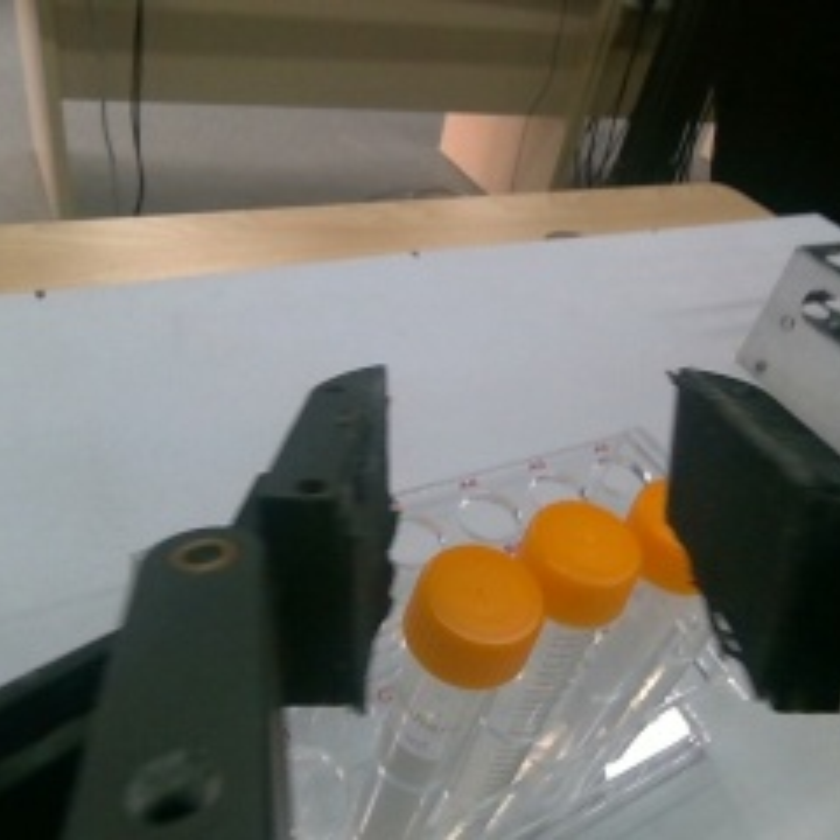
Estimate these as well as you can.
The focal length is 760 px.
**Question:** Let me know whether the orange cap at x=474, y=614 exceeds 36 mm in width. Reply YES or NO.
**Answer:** NO.

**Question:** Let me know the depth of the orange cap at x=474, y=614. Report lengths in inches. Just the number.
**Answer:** 4.5

